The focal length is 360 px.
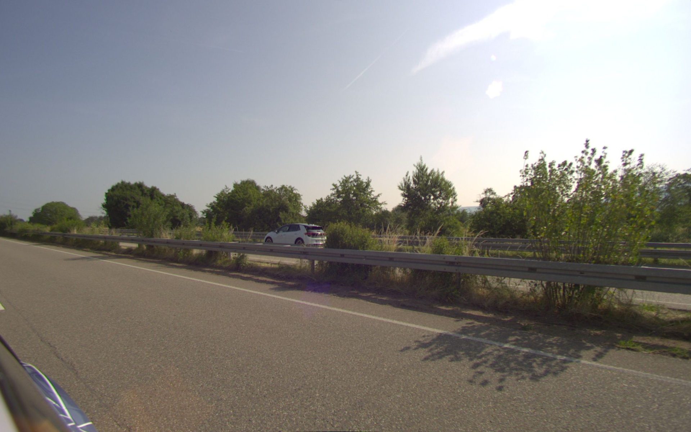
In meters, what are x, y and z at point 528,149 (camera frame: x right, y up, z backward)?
(3.09, 1.04, -5.90)

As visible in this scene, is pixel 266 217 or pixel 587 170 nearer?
pixel 587 170

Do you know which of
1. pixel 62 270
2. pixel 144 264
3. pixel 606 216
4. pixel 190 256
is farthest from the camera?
pixel 190 256

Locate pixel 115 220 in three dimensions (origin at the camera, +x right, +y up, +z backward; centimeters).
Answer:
(-4352, -98, -6961)

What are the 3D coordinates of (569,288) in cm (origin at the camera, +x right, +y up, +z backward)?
(357, -111, -561)

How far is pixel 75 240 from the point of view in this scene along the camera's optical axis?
2471cm

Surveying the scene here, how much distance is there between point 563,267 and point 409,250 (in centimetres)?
311

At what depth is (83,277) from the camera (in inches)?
393

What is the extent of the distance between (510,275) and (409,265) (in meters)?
1.87

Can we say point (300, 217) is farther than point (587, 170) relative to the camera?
Yes

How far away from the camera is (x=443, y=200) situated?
39.6 m

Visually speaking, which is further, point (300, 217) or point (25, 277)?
point (300, 217)

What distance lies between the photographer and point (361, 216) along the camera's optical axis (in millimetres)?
40457

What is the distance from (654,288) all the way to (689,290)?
33 cm

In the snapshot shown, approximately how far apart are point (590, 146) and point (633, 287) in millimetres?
1964

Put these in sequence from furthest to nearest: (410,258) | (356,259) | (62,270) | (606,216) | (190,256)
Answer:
(190,256)
(62,270)
(356,259)
(410,258)
(606,216)

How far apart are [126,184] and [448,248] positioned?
8335 cm

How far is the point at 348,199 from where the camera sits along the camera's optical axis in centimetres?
3829

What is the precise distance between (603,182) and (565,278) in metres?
1.43

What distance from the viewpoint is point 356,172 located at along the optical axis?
39.7m

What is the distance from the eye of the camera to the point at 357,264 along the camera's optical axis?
8115mm

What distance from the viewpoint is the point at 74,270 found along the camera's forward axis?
441 inches

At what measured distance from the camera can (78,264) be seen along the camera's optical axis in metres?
13.3
